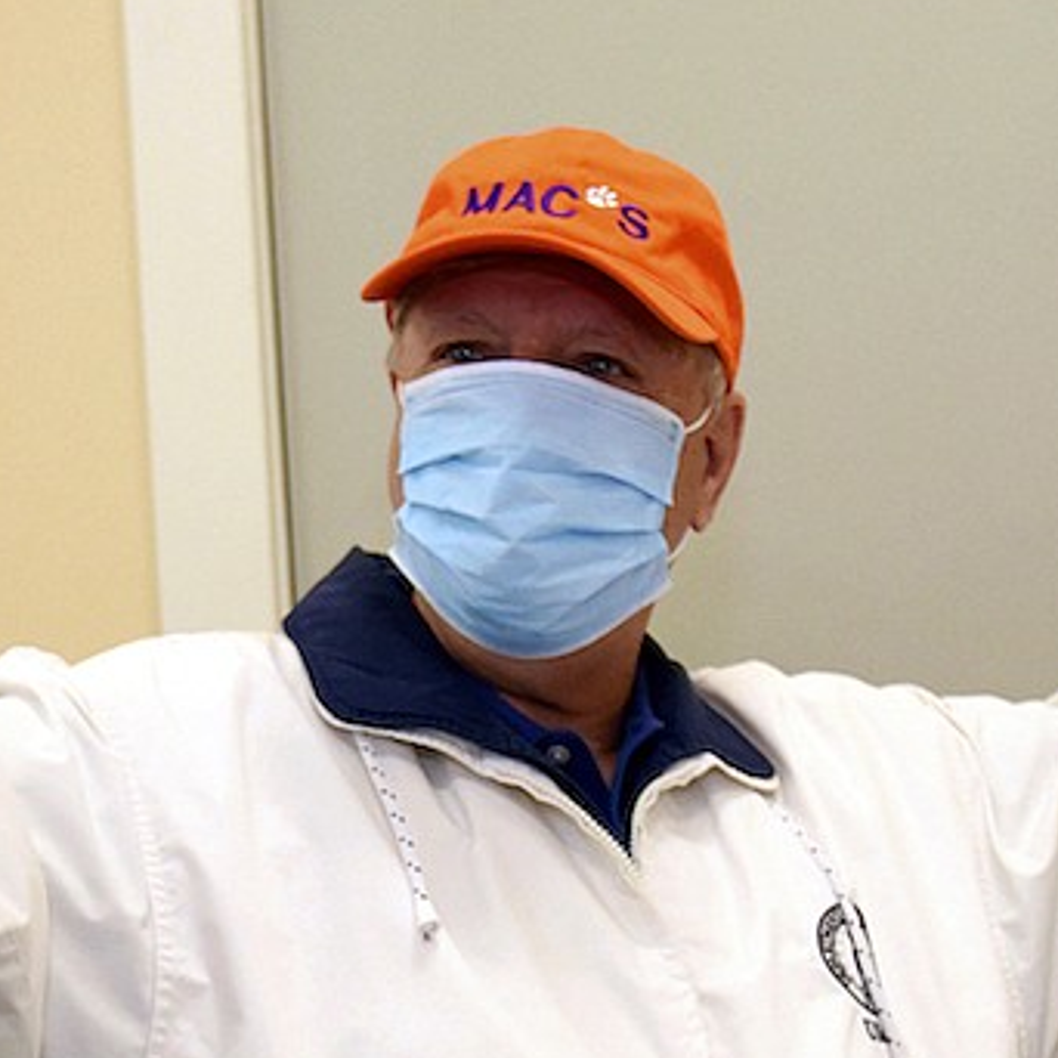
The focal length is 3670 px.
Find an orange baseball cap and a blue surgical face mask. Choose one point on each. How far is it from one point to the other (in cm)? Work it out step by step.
Orange baseball cap: pixel (586, 227), depth ≈ 201.4 cm
Blue surgical face mask: pixel (533, 502), depth ≈ 194.0 cm
Gap across the image ≈ 15.7 cm
Depth gap = 201.4 - 194.0 = 7.4 cm
Distance = √(gap across the image² + depth gap²) = √(15.7² + 7.4²) = 17.4 cm
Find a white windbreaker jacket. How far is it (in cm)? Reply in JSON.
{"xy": [440, 948], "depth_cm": 188.5}
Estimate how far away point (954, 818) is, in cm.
210.5
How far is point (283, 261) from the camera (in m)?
2.417
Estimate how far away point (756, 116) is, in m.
2.389
